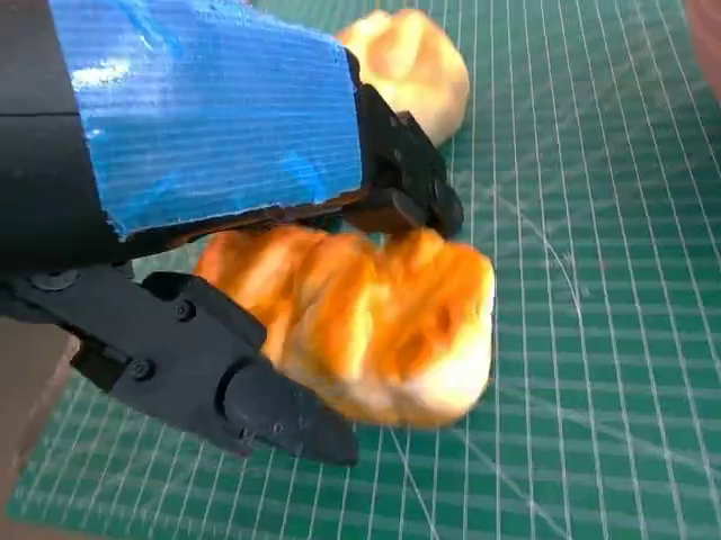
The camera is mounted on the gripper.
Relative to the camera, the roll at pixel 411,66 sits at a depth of 19 cm.
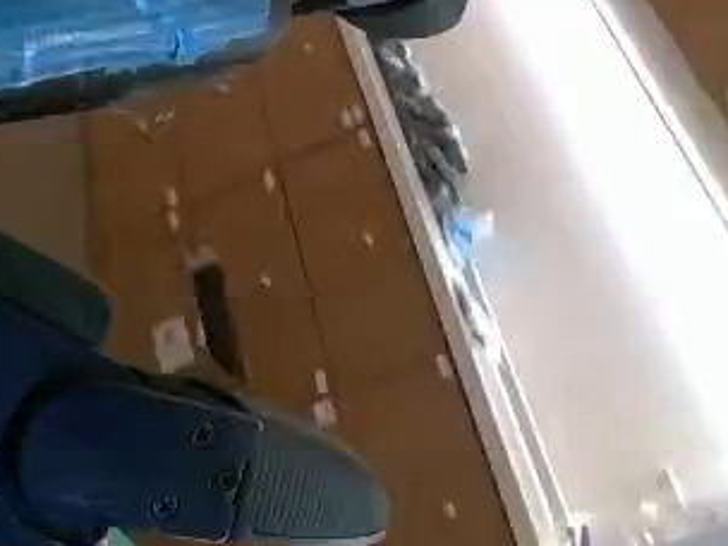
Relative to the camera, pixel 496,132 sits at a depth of 255 cm.
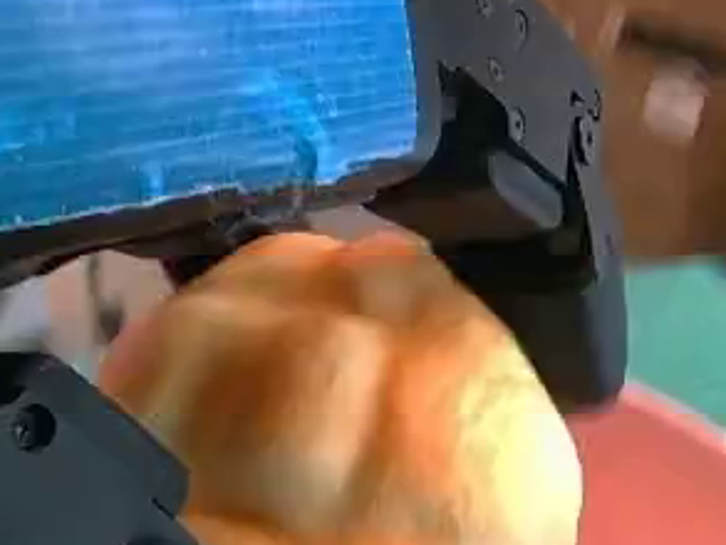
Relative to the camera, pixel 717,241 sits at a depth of 181 cm.
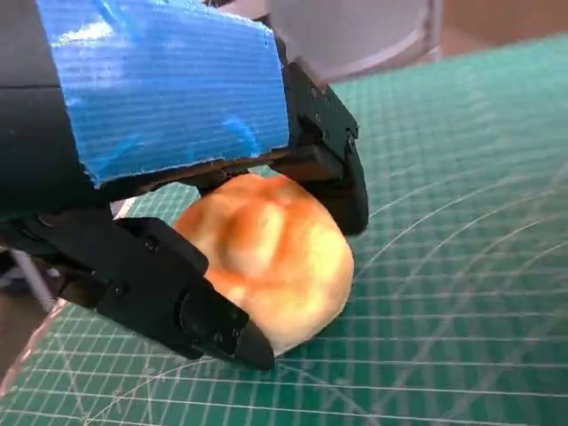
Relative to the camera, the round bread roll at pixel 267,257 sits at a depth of 13 cm.
